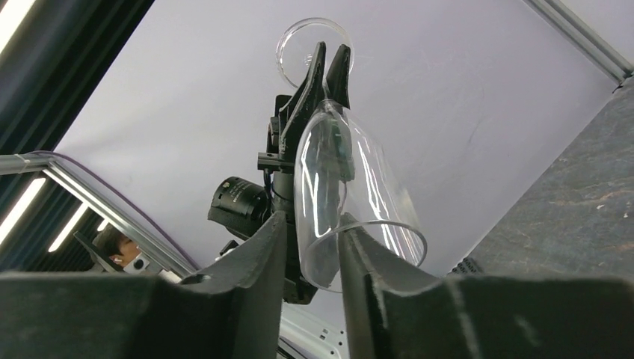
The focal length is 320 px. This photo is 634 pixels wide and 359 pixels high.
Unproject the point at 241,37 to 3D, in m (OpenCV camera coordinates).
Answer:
(-0.171, -0.332, 0.749)

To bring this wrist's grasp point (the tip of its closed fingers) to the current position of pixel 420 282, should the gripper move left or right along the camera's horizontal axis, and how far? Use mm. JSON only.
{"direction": "right", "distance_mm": 25}

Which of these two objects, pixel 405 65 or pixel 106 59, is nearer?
pixel 405 65

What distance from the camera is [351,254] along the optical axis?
96 millimetres

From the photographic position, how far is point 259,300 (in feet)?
0.241

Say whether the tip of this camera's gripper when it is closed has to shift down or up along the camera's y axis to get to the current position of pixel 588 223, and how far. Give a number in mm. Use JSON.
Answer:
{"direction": "down", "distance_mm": 51}

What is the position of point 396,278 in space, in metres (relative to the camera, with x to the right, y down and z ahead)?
(0.019, 0.023, 0.075)

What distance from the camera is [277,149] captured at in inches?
11.61

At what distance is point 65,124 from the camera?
2.440 meters

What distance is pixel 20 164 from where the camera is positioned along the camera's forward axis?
71.7 centimetres

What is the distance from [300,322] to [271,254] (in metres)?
0.474

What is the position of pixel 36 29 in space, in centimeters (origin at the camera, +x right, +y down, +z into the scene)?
(-155.5, -84.1, 178.9)

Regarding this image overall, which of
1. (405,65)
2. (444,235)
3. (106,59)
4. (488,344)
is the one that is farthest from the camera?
(106,59)

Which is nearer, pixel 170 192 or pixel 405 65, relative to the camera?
pixel 405 65

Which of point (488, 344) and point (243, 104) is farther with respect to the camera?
point (243, 104)

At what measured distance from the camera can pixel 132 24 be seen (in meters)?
2.329

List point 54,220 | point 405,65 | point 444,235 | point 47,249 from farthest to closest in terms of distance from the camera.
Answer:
point 47,249 > point 54,220 > point 444,235 > point 405,65

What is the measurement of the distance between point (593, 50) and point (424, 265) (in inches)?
24.29

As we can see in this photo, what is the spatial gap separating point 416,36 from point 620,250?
1.812ft

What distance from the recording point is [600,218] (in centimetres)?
49.7

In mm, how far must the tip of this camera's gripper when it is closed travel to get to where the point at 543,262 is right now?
550

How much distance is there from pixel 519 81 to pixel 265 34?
0.600 meters

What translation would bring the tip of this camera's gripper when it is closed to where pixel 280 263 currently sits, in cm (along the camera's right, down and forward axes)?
(-1.1, 1.2, -3.6)

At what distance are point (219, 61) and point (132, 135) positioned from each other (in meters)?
0.283

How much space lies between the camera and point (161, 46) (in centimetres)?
75.8

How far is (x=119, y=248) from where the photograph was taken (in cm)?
148.0

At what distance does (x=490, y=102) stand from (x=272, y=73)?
1.687 feet
